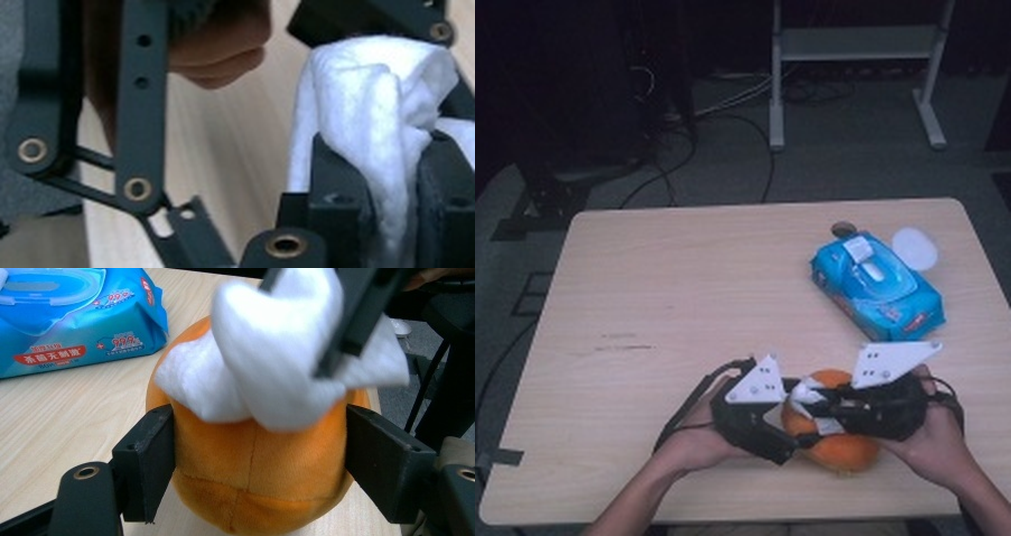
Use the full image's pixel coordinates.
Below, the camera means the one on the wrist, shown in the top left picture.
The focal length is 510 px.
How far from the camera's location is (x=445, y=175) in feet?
0.253

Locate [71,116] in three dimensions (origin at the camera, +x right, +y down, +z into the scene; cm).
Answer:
(-3.7, -0.4, 12.4)

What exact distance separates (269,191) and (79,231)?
157 millimetres

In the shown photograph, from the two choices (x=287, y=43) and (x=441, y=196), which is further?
(x=287, y=43)

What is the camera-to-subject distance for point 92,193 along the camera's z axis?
0.390 ft

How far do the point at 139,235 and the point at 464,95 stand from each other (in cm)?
17.1

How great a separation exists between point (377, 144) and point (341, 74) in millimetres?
14

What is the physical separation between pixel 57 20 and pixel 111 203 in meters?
0.042

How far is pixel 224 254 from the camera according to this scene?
0.372 ft

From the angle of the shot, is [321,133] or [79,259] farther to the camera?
[79,259]

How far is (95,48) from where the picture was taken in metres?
0.149

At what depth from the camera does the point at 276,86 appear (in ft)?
0.980

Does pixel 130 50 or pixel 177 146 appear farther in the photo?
pixel 177 146

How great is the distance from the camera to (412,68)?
89 millimetres

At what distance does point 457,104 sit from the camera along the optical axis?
124 mm

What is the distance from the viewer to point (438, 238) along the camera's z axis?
69 mm

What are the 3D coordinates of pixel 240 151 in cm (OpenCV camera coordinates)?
(0.3, 0.9, 27.3)
